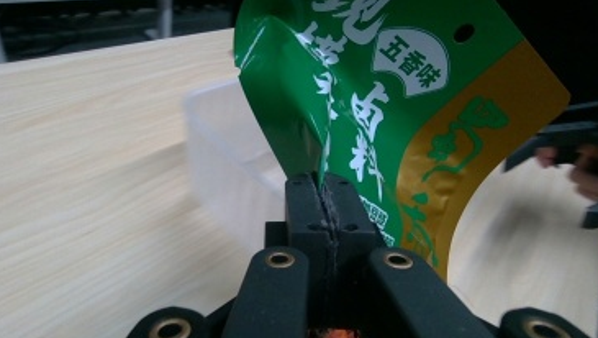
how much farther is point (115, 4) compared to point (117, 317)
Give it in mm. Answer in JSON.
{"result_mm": 1605}
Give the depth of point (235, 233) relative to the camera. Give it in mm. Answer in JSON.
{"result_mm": 272}
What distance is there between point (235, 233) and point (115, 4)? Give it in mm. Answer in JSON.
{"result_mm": 2010}
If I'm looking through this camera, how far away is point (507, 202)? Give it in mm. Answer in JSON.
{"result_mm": 436}
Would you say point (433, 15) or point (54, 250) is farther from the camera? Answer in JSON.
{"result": "point (54, 250)"}
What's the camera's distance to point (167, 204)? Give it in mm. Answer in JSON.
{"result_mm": 295}
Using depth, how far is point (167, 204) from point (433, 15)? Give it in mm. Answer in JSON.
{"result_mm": 244}
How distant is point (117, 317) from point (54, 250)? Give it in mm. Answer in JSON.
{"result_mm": 70}
